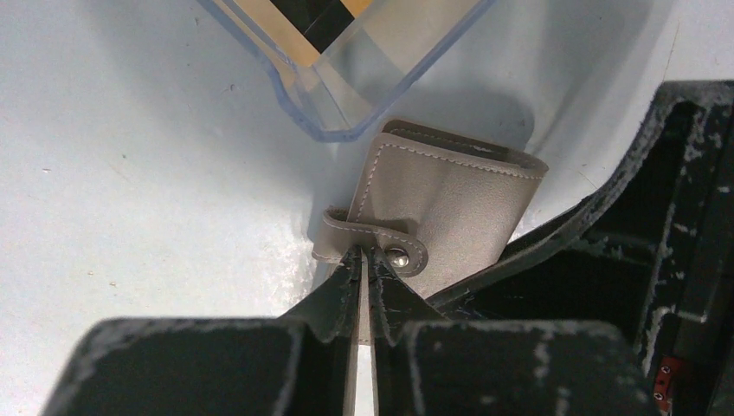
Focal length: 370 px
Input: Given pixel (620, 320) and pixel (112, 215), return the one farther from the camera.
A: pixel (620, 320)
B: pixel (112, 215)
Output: B
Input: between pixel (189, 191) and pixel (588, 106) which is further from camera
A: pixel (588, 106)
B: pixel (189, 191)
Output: A
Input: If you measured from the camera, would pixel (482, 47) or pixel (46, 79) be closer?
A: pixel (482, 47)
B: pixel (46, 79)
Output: B
